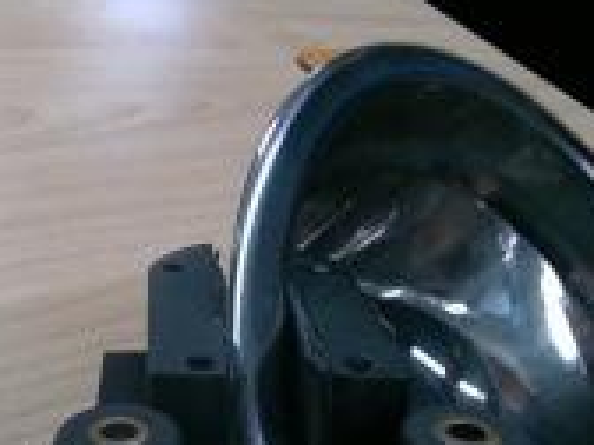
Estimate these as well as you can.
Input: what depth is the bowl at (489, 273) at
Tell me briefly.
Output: 18.5cm, roughly.
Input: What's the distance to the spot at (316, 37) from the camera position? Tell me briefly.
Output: 46.8cm or so.
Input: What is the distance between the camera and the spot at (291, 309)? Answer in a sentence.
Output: The camera is 9.3cm from the spot at (291, 309).
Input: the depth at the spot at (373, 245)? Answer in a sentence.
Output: I'd say 17.5cm.
